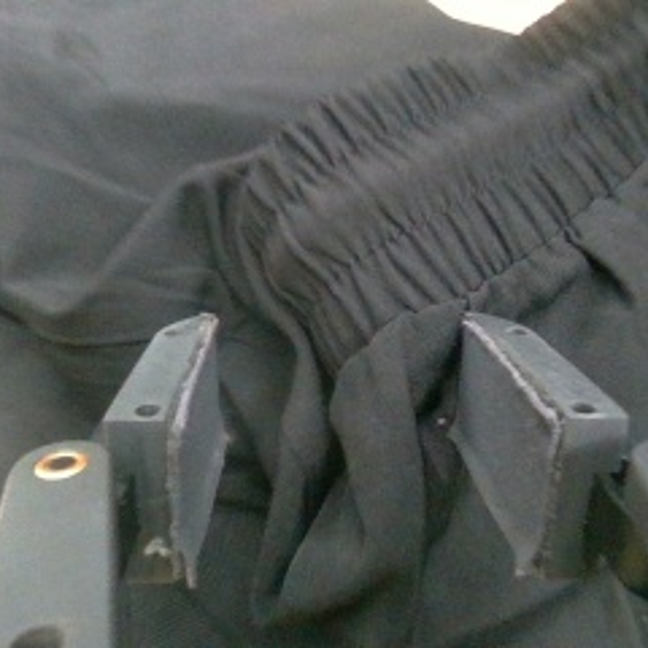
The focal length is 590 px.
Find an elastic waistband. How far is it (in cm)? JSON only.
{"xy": [441, 168], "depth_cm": 10.6}
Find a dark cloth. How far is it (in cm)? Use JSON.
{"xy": [576, 179], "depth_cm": 12.0}
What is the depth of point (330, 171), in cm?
10.2
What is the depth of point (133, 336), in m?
0.114
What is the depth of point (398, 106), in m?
0.112
